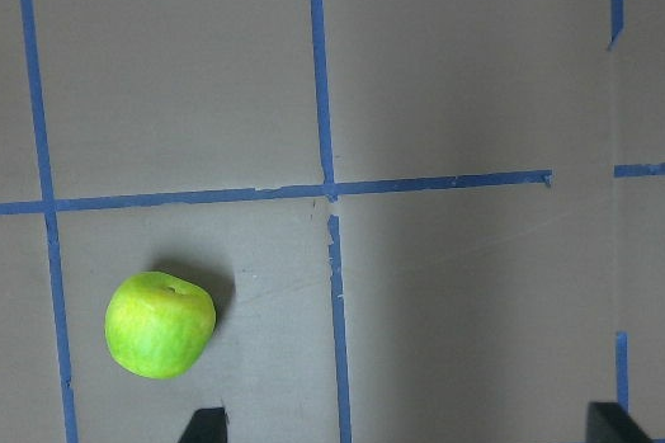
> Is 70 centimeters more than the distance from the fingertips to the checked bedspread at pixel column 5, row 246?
The camera can't see the checked bedspread from here.
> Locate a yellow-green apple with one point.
column 160, row 324
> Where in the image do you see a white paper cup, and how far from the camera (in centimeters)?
I can't spot any white paper cup.
